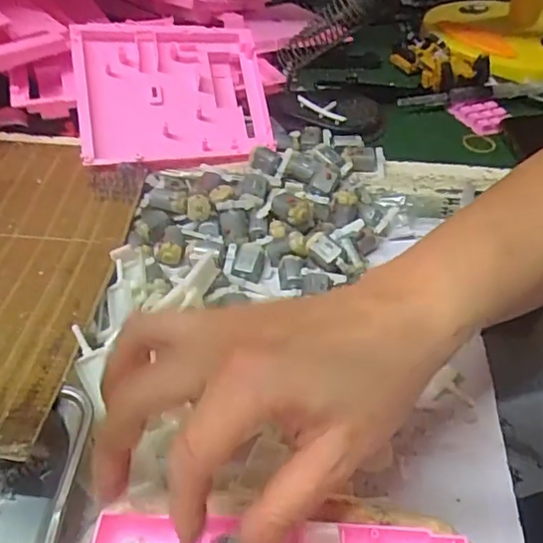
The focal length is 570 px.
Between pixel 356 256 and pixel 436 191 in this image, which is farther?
pixel 436 191

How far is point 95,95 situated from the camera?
47.8cm

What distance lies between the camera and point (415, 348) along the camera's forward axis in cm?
22.4

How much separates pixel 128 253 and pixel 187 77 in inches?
8.16

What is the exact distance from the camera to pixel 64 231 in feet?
1.349

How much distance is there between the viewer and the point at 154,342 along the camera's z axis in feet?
0.799

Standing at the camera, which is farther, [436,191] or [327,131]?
[327,131]

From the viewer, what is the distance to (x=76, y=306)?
0.347 metres

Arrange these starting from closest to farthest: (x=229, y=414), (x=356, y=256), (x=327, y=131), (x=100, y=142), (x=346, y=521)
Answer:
(x=229, y=414)
(x=346, y=521)
(x=356, y=256)
(x=100, y=142)
(x=327, y=131)

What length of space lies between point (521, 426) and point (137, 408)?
0.771 m

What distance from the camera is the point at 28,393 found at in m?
0.294

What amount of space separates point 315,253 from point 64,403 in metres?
0.189

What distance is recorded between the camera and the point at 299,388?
20.5 cm

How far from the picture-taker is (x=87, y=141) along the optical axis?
18.11 inches

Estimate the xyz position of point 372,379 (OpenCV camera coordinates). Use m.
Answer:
(0.037, 0.040, 0.213)

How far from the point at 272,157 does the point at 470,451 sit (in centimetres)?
26.5

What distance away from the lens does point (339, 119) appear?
54.2 cm

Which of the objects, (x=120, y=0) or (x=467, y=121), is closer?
(x=467, y=121)

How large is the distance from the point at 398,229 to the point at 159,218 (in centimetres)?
18.6

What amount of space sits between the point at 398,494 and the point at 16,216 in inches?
12.54

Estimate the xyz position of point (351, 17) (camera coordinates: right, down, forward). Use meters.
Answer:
(0.069, -0.219, 0.496)

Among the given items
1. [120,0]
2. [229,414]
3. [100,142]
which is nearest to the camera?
[229,414]

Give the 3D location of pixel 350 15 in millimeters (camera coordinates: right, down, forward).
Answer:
(68, -220, 494)
